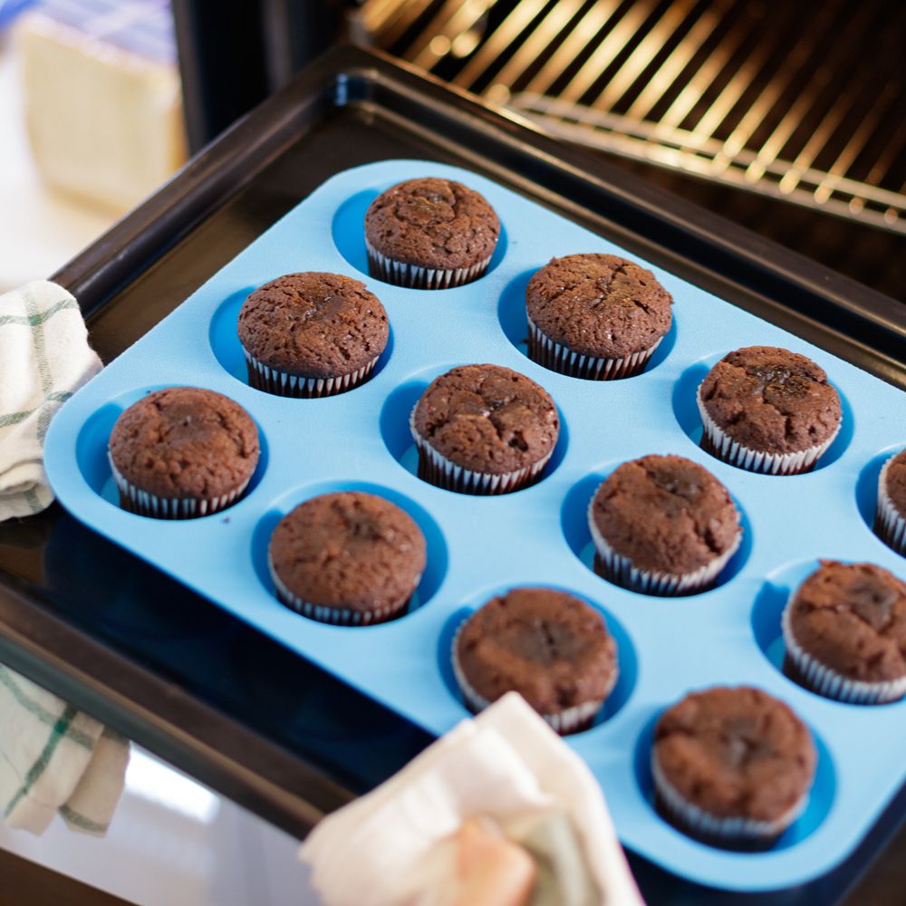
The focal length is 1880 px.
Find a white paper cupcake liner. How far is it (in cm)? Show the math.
Pixel: (555, 721)
Edges: (454, 674), (593, 716)
Size in the image = √((593 - 454)² + (716 - 674)²) = 145 px
True size ≈ 5.2 cm
Distance = focal length · true size / size in the image = 1880 · 5.2 / 145 = 67.4 cm
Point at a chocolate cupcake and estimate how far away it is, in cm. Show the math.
Pixel: (538, 655)
Edges: (457, 635), (616, 675)
Size in the image = √((616 - 457)² + (675 - 635)²) = 164 px
True size ≈ 5.9 cm
Distance = focal length · true size / size in the image = 1880 · 5.9 / 164 = 67.6 cm
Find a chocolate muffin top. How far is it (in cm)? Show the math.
Pixel: (736, 753)
Edges: (656, 727), (812, 776)
Size in the image = √((812 - 656)² + (776 - 727)²) = 164 px
True size ≈ 5.6 cm
Distance = focal length · true size / size in the image = 1880 · 5.6 / 164 = 64.2 cm
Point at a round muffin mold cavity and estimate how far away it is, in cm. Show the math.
Pixel: (335, 612)
Edges: (252, 546), (446, 559)
Size in the image = √((446 - 252)² + (559 - 546)²) = 194 px
True size ≈ 7.5 cm
Distance = focal length · true size / size in the image = 1880 · 7.5 / 194 = 72.7 cm
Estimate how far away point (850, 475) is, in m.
0.757
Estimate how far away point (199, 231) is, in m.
0.858
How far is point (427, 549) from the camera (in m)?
0.736
